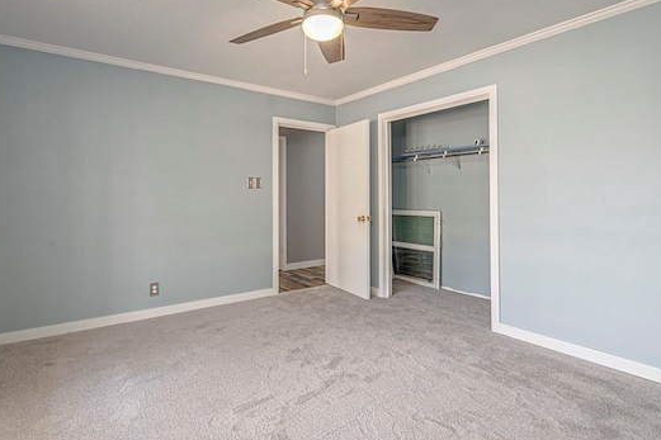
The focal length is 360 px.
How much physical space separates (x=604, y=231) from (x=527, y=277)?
0.65 metres

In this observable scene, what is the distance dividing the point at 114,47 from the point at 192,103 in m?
0.86

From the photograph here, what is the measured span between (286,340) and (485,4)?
2.86 m

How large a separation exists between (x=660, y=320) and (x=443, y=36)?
2.47 metres

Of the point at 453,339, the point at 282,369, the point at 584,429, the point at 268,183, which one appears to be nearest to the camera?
the point at 584,429

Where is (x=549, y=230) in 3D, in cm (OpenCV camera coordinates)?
(170, 8, 294)

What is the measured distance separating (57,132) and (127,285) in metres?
1.49

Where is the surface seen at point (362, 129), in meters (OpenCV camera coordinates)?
(0.36, -1.06, 4.25)

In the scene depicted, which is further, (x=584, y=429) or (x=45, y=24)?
(x=45, y=24)

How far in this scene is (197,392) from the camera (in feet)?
7.20

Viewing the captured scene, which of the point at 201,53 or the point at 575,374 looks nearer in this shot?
the point at 575,374

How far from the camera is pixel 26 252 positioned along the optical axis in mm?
2890

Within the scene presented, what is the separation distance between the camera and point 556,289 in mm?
2935

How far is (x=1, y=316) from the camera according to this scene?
2807mm

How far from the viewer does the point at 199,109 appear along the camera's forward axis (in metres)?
3.75

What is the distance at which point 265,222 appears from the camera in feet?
14.0

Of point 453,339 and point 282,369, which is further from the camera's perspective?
point 453,339

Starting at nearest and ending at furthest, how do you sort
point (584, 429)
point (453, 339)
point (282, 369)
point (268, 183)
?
point (584, 429), point (282, 369), point (453, 339), point (268, 183)

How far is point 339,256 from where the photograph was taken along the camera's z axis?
4.70 m

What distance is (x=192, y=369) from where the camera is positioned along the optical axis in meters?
2.47

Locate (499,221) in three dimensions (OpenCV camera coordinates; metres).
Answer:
(1.45, 0.01, 3.23)

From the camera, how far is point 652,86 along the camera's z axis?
8.04 feet

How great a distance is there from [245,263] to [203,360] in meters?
1.59
